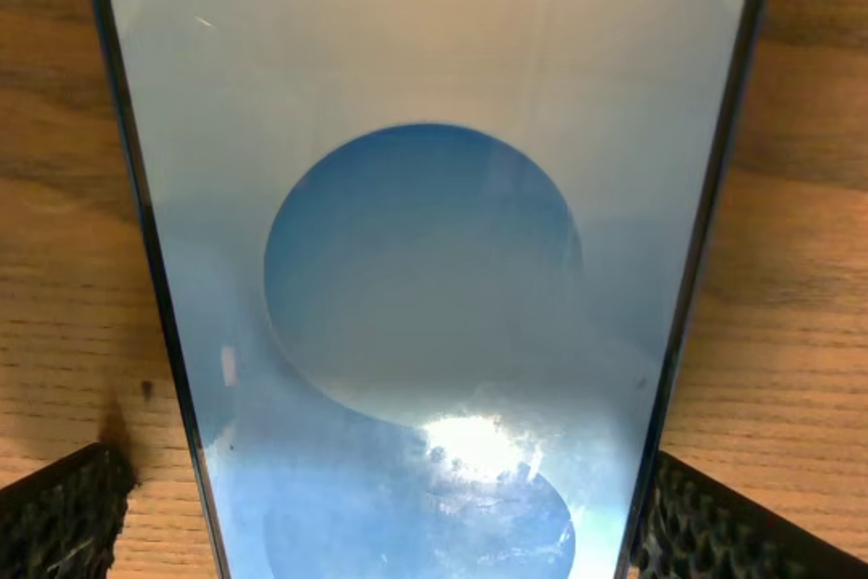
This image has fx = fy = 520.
move to the phone at pixel column 426, row 166 in tool frame ... 0.3in to the right, then 2.2in up, then 0.0in forward
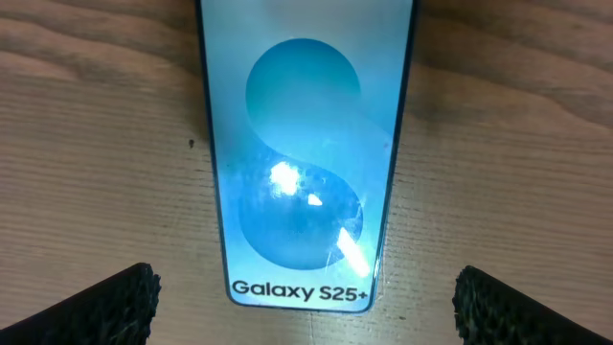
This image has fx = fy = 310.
move to the phone at pixel column 305, row 58 in tool frame ... 0.0in to the left, then 2.4in up, then 1.8in forward
